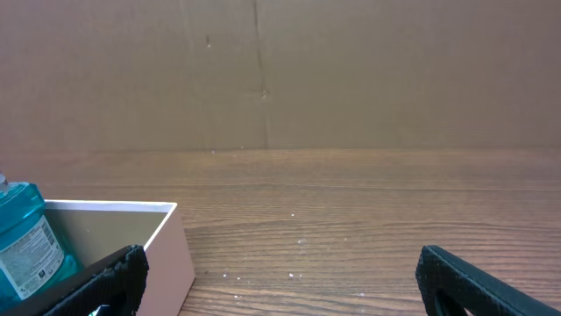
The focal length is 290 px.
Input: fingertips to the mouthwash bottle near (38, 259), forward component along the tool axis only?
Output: about 0.132 meters
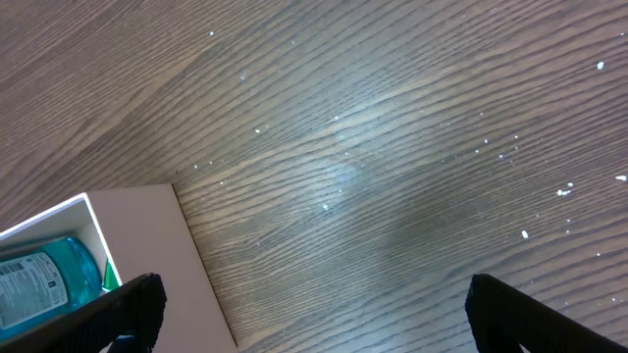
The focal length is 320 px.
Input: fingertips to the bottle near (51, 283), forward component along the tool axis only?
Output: about 0.162 meters
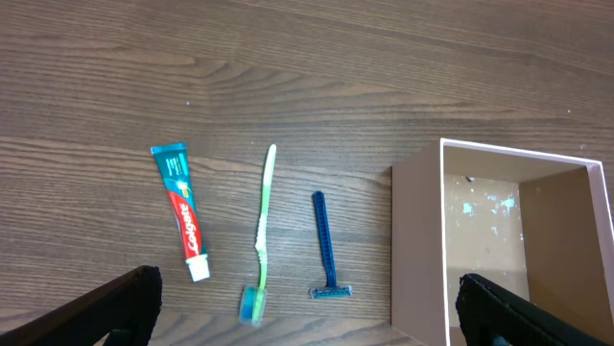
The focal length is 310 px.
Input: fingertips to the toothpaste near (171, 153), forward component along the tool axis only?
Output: about 0.232 meters
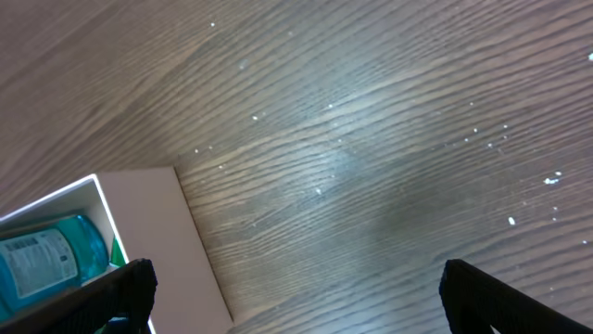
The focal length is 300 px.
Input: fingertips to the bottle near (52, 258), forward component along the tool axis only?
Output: about 0.163 meters
